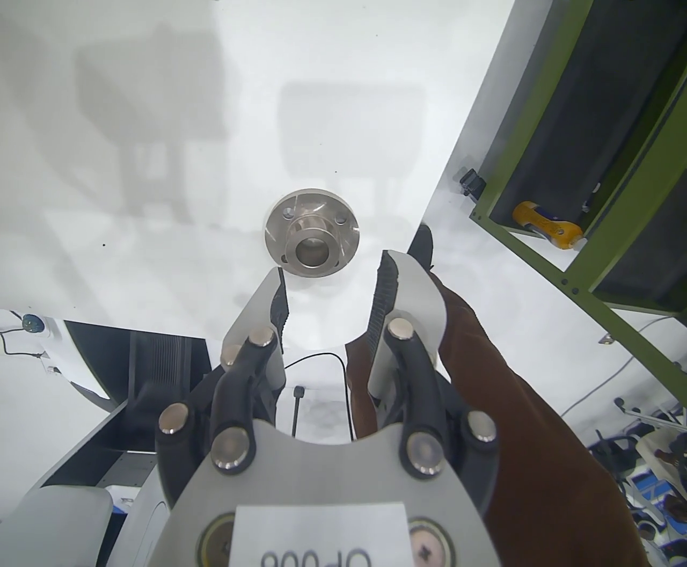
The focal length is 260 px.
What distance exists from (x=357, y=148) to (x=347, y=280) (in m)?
0.08

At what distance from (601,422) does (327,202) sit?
3028 mm

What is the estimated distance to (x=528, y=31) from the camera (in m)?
0.55

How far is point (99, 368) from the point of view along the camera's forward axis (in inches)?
24.70

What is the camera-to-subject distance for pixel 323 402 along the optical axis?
4.491ft

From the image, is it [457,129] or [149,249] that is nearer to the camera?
[457,129]

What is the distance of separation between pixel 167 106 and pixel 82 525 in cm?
58.8

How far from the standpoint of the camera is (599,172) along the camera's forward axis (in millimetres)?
652

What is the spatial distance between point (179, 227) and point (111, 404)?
2.785 feet

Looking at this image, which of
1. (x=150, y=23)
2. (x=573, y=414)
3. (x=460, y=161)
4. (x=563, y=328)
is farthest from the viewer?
(x=573, y=414)

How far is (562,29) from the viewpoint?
1.496 ft

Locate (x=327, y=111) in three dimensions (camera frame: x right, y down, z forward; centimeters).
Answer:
(-0.3, -7.8, 12.2)

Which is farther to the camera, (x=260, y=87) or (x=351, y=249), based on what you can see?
(x=351, y=249)

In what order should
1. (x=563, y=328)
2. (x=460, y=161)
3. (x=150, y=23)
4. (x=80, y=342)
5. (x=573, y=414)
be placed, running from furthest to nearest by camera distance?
(x=573, y=414) > (x=563, y=328) > (x=460, y=161) > (x=80, y=342) > (x=150, y=23)

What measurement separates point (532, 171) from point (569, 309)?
34.64 inches

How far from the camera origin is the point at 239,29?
10.2cm

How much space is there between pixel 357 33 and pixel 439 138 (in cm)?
6.1

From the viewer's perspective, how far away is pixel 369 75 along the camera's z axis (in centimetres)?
11.4

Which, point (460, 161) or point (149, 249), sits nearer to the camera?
point (149, 249)

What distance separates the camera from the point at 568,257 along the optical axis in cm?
93.5

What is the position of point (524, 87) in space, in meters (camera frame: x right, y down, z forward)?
(0.491, -0.480, 0.609)

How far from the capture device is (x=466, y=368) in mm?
514

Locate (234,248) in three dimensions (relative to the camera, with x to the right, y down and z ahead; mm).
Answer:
(-62, -16, 162)
